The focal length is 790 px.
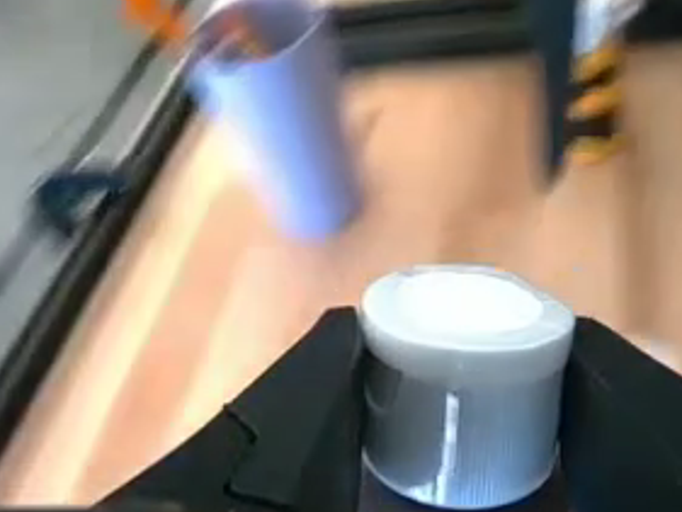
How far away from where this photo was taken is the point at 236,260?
1.590ft

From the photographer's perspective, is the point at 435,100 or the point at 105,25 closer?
the point at 435,100

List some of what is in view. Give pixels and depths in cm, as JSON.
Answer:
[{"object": "small dark paint bottle", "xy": [457, 471], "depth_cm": 9.1}]

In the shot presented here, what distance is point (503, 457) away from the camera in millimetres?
90

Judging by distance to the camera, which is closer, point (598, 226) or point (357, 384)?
point (357, 384)

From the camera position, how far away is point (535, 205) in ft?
1.464

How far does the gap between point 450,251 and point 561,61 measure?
0.926ft

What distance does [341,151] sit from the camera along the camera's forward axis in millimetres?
444

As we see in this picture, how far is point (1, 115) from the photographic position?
245.6 cm

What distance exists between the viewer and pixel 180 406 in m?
0.422

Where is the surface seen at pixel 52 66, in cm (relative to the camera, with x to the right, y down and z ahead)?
(-93.7, -61.9, 258.2)

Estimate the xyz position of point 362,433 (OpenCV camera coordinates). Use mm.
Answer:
(3, 21, 95)

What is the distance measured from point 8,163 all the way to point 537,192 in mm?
2093

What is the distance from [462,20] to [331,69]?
0.198 meters

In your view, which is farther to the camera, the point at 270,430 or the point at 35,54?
the point at 35,54

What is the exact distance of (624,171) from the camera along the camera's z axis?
1.456 ft

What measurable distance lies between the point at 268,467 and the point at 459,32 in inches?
20.69

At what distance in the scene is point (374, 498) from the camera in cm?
9.6
